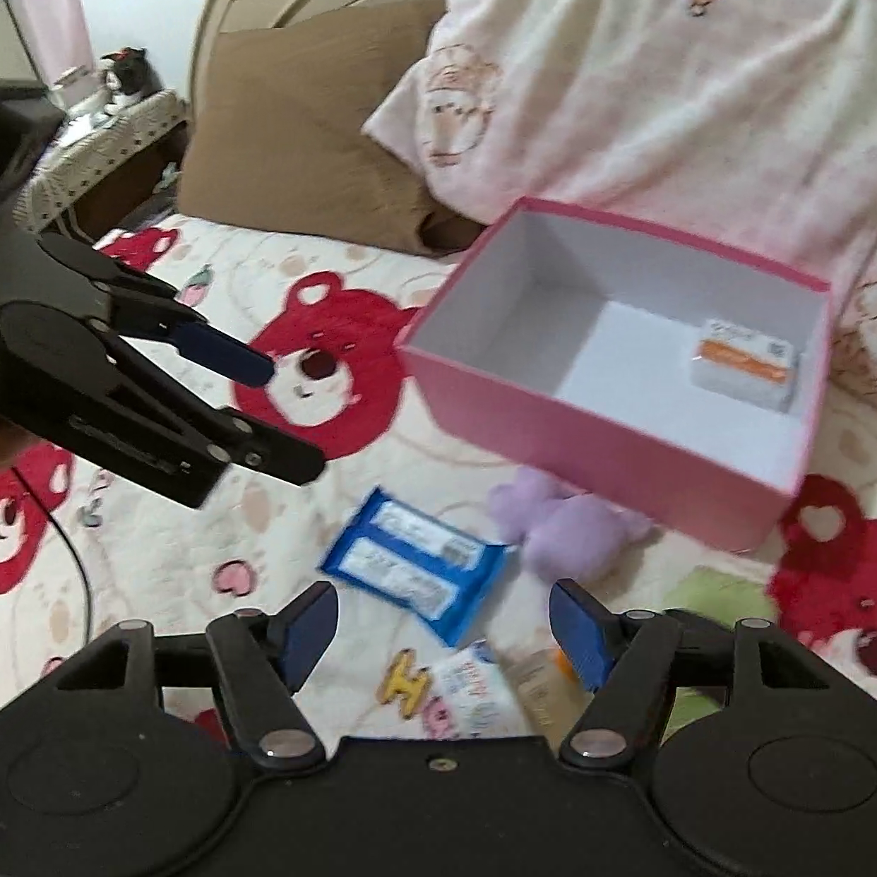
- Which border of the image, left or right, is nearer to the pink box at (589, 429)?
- right
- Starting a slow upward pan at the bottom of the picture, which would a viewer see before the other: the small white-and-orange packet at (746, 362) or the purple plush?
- the purple plush
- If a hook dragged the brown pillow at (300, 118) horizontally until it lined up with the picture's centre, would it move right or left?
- right
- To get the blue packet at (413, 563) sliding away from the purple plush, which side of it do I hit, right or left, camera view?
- right
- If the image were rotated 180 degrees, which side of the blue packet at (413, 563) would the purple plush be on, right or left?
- left
